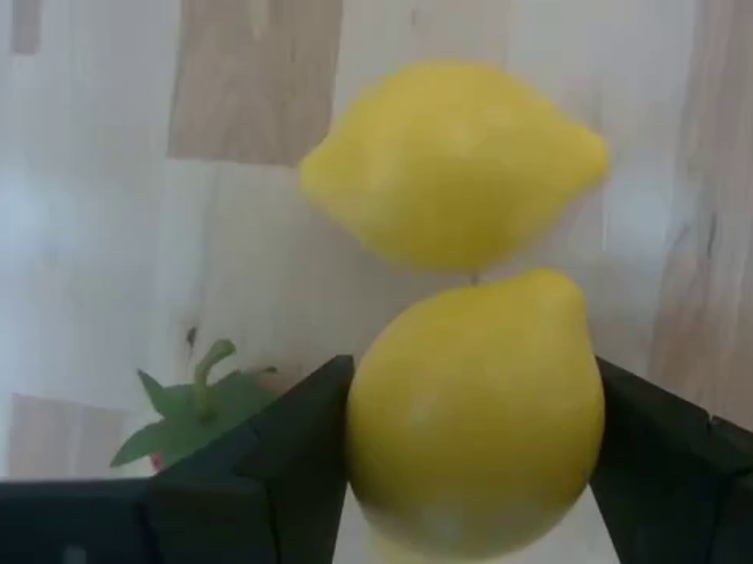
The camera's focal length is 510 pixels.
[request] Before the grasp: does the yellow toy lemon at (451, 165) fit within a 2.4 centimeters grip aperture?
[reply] nope
